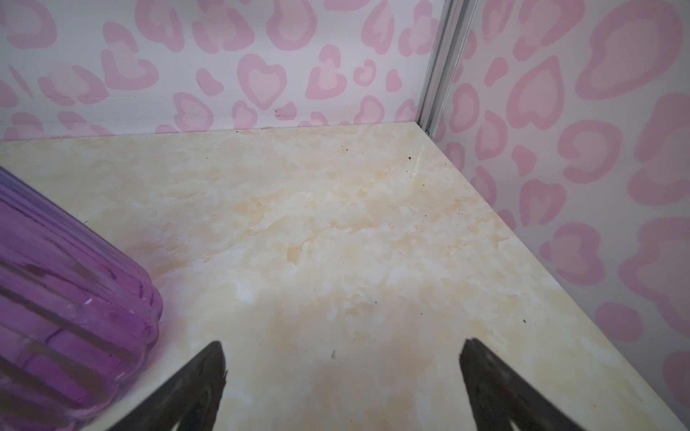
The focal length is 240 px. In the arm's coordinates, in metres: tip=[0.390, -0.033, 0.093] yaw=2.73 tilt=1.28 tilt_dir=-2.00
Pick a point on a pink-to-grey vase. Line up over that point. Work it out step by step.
Pink-to-grey vase: at (80, 300)
Where the gripper would land: (335, 405)
Gap right in the picture: about -0.126 m
Gap up in the picture: about 0.026 m
Picture right, in the arm's axes = (cos(yaw), sin(yaw)) = (cos(2.73), sin(2.73)) = (-0.916, 0.400)
Picture up, in the arm's axes = (-sin(yaw), cos(yaw)) = (-0.400, -0.916)
Move = gap right * picture right + gap up * picture up = -0.126 * (-0.916, 0.400) + 0.026 * (-0.400, -0.916) = (0.105, -0.074) m
New position = tip + move = (0.390, -0.033) + (0.105, -0.074) = (0.495, -0.107) m
Length of the move = sqrt(0.105^2 + (-0.074)^2) = 0.128 m
Lined up before the move (within 0.02 m)? 0.128 >= 0.02, so no
